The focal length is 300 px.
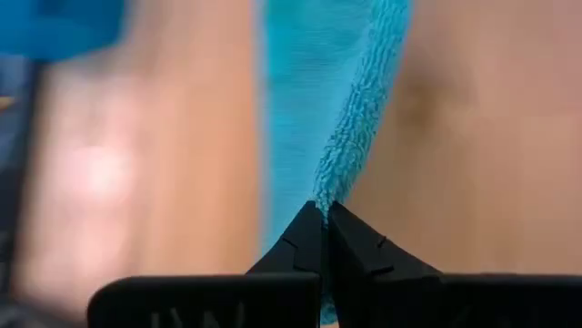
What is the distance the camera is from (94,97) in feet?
1.23

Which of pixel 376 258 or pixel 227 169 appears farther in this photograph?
pixel 227 169

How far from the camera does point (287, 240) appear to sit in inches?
2.93

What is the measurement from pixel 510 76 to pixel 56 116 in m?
0.52

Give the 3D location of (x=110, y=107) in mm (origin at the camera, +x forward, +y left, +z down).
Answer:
(356, 223, -72)

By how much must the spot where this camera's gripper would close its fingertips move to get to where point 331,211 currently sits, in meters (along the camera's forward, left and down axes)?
(-0.014, -0.002, -0.005)

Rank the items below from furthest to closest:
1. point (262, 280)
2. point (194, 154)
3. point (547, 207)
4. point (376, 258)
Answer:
point (194, 154), point (547, 207), point (376, 258), point (262, 280)

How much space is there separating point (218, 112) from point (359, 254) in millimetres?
234

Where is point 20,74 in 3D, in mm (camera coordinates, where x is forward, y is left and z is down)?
(423, 396, -134)

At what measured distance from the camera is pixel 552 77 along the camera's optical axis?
0.536 ft

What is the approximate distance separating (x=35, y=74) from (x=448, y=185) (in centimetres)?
55.2

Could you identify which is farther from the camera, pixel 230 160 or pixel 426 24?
pixel 230 160

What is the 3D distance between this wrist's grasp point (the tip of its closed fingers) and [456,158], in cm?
11.7

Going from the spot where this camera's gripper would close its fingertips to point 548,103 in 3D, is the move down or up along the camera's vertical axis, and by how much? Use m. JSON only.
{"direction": "up", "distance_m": 0.054}

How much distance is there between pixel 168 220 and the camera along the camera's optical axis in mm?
285

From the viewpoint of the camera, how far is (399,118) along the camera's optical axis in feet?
0.65

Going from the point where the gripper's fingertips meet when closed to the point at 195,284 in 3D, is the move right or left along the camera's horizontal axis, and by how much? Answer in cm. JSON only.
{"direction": "left", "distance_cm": 2.2}

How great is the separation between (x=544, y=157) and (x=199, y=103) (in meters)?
0.27

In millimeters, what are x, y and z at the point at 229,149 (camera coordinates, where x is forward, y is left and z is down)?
(262, 57, -15)

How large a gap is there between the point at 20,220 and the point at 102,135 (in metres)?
0.19

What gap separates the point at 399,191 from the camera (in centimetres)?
19.2

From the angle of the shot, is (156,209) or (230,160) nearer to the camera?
(230,160)

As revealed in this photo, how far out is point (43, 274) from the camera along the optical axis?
373 mm

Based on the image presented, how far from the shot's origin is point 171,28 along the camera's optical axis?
323 mm

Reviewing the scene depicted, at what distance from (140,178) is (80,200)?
11.2cm

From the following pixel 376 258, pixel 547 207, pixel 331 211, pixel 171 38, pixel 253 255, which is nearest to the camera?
pixel 376 258

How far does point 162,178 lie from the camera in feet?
0.97
